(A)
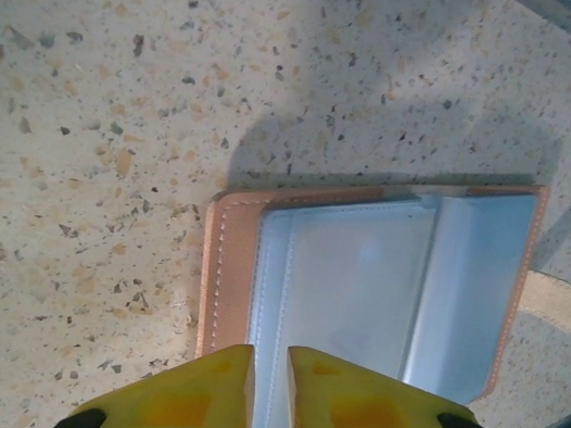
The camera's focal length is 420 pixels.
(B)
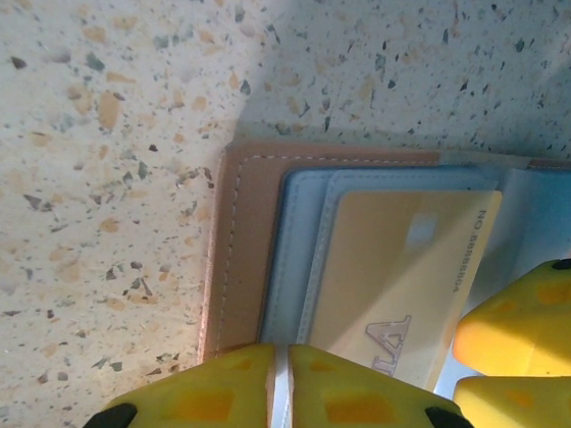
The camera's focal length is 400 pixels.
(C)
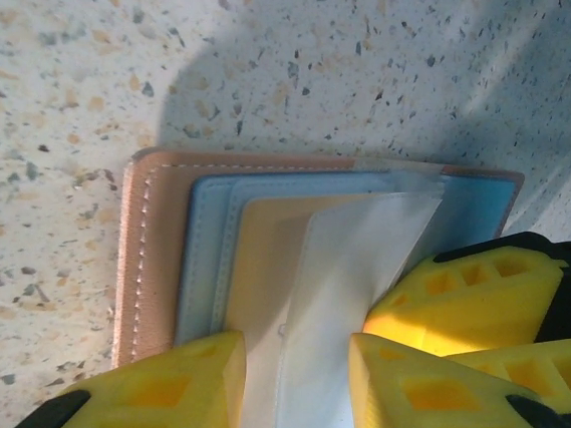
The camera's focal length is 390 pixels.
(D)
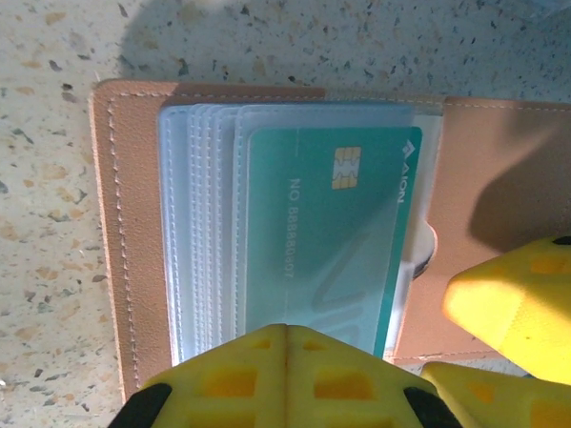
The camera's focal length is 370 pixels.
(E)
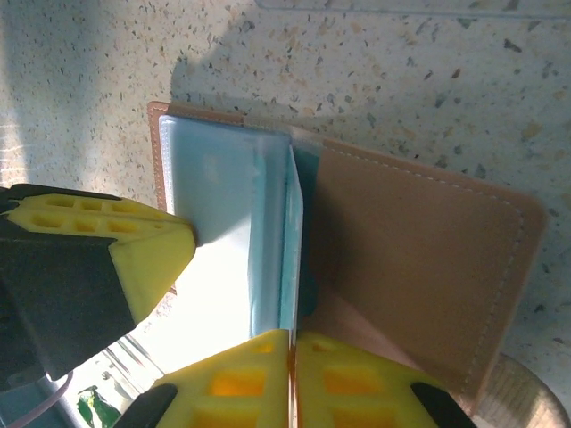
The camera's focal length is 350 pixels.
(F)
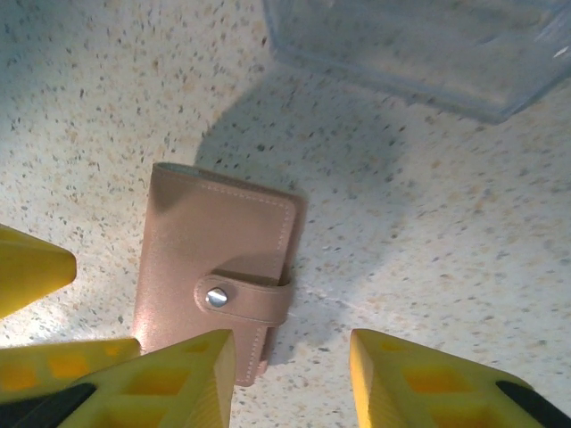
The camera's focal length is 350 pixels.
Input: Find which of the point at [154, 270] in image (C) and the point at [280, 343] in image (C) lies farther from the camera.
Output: The point at [280, 343] in image (C) lies farther out.
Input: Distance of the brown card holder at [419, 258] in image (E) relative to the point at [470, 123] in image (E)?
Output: Best guess: 3.7 centimetres.
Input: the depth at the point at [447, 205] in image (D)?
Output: It's about 12.7 centimetres away.
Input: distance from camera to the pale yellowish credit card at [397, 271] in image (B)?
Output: The pale yellowish credit card at [397, 271] in image (B) sits about 9.9 centimetres away.
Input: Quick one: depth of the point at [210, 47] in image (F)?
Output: Close to 16.6 centimetres.
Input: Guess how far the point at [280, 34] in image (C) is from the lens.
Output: I'd estimate 8.3 centimetres.
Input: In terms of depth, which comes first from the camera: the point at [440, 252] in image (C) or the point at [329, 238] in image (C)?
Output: The point at [329, 238] in image (C), it seems.
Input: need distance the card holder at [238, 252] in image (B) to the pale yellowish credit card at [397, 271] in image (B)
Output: It's about 4.2 centimetres.
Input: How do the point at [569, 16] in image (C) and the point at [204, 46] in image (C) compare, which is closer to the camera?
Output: Pretty sure it's the point at [204, 46] in image (C).
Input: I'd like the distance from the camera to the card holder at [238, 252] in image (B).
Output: I'd say 8.2 centimetres.
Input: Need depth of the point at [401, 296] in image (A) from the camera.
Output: The depth is 13.7 centimetres.
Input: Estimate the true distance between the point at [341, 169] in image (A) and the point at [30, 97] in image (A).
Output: approx 8.2 centimetres
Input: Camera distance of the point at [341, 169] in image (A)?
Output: The depth is 12.6 centimetres.
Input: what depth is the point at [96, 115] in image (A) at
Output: 8.5 centimetres from the camera.
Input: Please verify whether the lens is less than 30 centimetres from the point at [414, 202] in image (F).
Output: Yep
